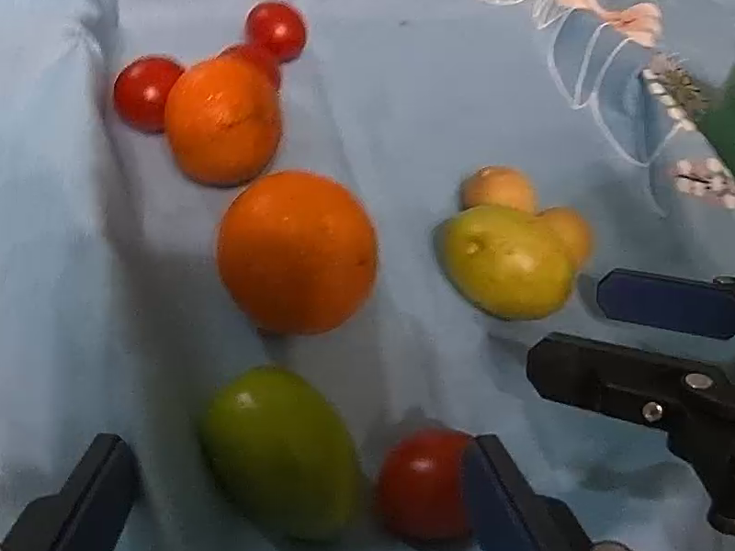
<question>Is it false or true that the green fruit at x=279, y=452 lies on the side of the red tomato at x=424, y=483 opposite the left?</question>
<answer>false</answer>
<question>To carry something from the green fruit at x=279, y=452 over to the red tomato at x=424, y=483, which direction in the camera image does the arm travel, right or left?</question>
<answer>right</answer>
